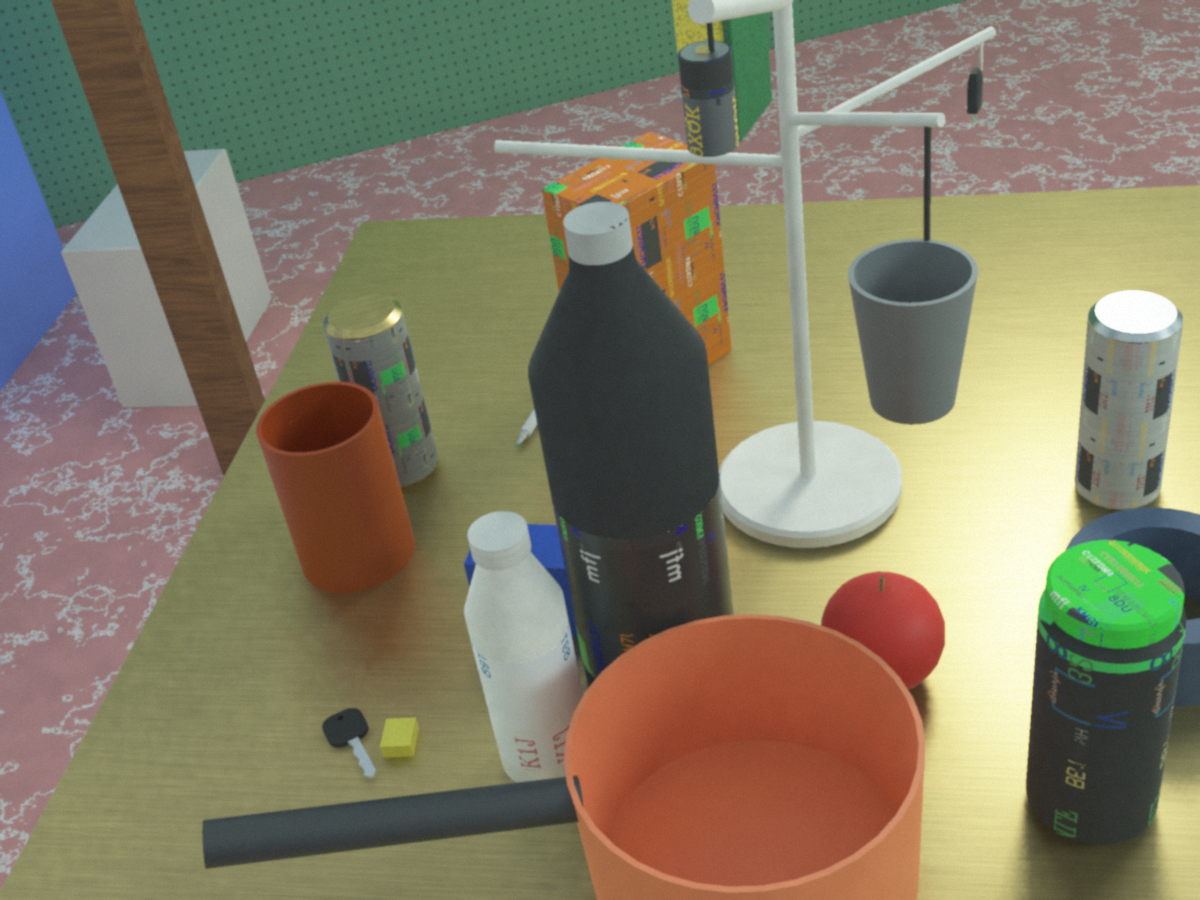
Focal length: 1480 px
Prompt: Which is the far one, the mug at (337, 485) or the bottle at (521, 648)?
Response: The mug, by depth.

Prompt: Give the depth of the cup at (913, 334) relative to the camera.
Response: I'd estimate 77 cm.

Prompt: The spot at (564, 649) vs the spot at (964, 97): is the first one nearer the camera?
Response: yes

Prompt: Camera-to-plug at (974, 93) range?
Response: It's roughly 88 cm from the lens.

